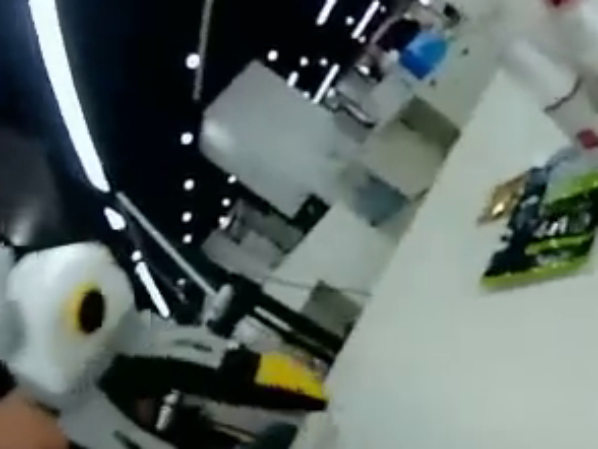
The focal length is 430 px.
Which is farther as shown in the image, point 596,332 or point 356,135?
point 356,135

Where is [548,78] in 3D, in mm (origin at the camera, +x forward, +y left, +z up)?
(196, -130, 87)

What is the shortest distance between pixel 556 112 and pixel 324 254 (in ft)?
6.25

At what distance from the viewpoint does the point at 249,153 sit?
4.67 m

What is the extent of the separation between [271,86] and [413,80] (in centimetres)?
222.0

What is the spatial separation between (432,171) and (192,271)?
10.941 feet

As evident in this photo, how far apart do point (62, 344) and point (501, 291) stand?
0.29 m

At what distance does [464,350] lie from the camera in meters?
0.28

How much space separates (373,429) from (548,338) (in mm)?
189

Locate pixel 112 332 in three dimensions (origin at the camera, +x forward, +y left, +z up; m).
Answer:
(0.207, 0.101, -0.052)

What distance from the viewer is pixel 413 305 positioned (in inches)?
16.96

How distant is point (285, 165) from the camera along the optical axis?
15.165 feet

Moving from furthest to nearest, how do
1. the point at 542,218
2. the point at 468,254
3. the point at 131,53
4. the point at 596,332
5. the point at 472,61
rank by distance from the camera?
the point at 131,53 > the point at 472,61 > the point at 468,254 > the point at 542,218 > the point at 596,332

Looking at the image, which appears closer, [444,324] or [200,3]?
[444,324]

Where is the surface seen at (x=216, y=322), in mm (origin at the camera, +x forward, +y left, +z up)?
(641, 131, -146)

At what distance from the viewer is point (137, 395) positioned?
0.22m

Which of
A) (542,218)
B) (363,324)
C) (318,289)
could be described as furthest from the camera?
(318,289)

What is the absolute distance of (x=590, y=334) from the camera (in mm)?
175

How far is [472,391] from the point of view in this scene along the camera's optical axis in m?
0.24

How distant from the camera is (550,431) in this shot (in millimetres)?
160

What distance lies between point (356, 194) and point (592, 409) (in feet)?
14.27

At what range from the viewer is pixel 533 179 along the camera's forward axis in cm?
34.6
